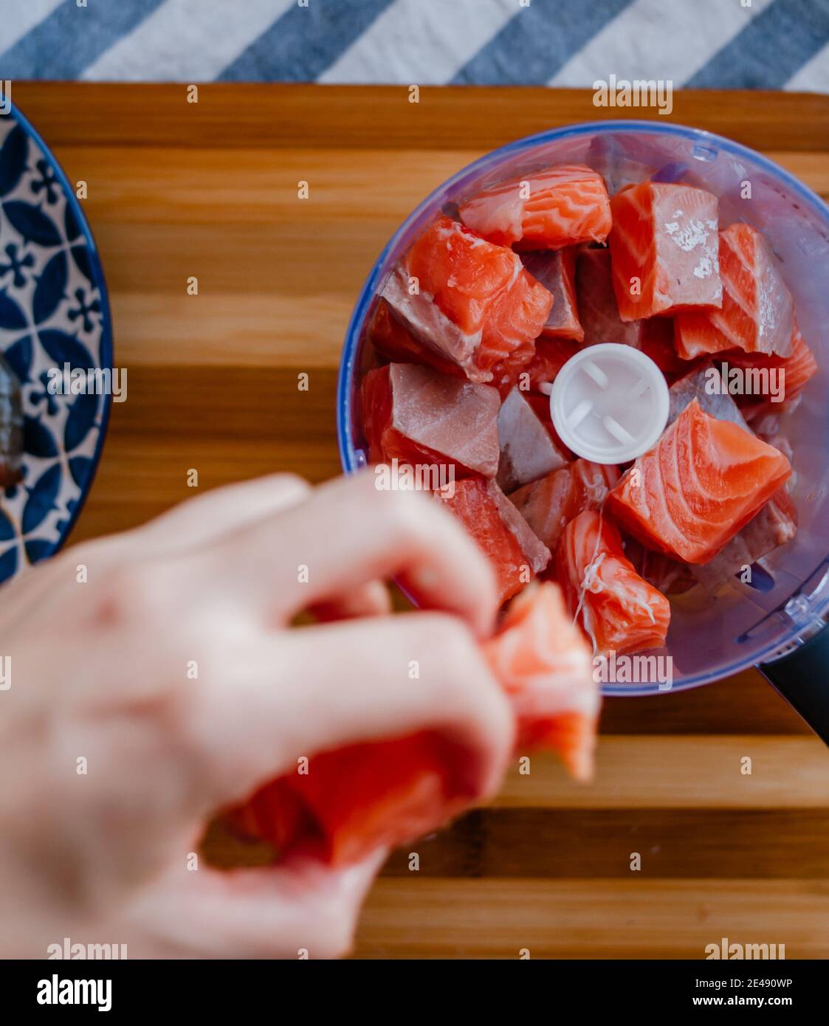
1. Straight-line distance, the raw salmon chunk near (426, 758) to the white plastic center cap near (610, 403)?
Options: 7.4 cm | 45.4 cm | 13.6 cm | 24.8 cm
13.6 cm
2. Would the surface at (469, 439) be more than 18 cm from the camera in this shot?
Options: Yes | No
Yes
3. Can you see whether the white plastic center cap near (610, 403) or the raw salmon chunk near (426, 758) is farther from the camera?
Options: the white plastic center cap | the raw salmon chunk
the white plastic center cap
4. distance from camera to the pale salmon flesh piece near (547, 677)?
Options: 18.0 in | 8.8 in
8.8 in
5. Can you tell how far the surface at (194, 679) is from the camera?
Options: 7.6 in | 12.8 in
7.6 in
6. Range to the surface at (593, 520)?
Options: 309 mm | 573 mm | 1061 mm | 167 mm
309 mm
